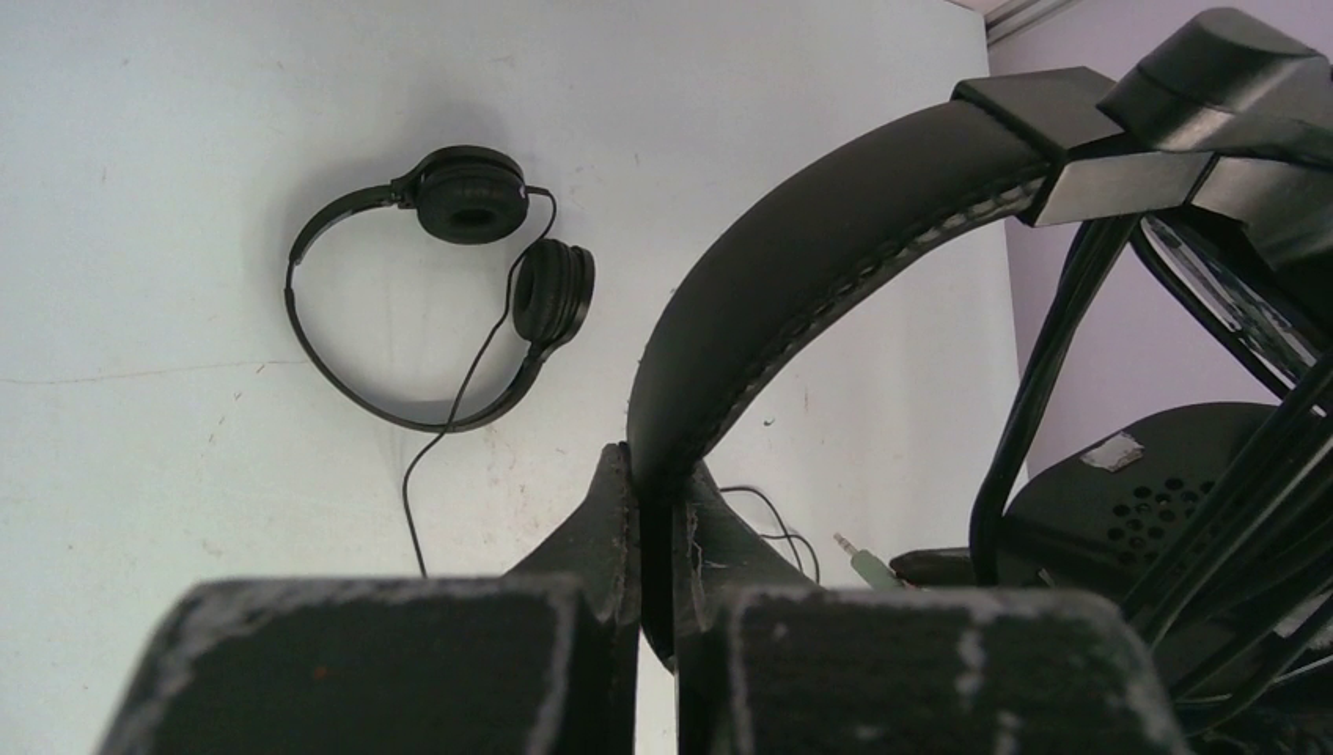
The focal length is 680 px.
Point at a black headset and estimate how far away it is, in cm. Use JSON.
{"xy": [464, 189], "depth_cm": 39.7}
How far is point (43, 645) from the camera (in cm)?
33.8
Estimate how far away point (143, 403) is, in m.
0.365
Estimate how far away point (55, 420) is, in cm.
34.6
